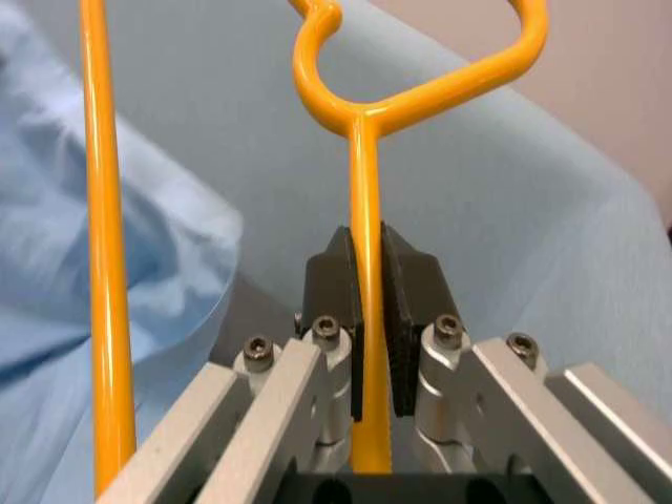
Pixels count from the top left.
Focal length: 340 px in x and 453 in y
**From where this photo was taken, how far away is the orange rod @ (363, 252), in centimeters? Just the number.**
12.3

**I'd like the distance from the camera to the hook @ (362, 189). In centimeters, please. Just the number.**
13.1

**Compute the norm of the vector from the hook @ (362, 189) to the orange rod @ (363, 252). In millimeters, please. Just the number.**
20

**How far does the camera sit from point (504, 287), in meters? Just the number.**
0.459

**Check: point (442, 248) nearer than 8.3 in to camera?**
No

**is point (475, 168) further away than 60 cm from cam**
No

